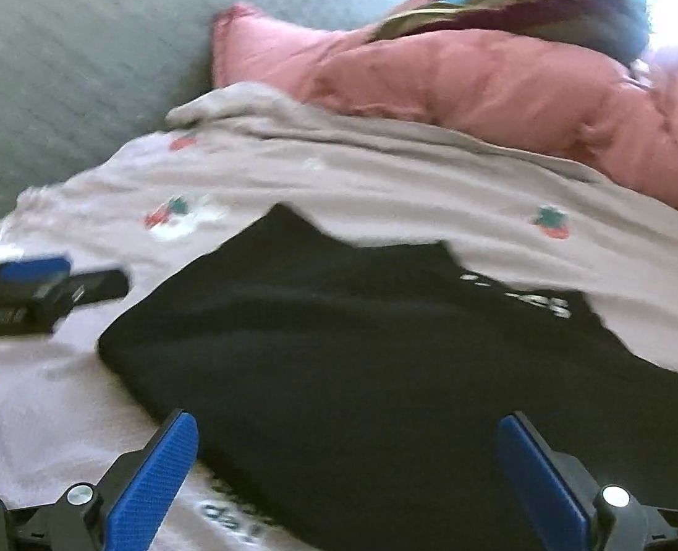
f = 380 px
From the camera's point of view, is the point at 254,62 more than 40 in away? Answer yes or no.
No.
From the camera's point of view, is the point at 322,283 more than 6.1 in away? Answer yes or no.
Yes.
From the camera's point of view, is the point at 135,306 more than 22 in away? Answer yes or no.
No.
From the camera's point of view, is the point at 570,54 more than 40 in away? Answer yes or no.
No.
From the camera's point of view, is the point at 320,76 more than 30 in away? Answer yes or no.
No.
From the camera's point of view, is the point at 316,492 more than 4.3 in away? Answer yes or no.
Yes.
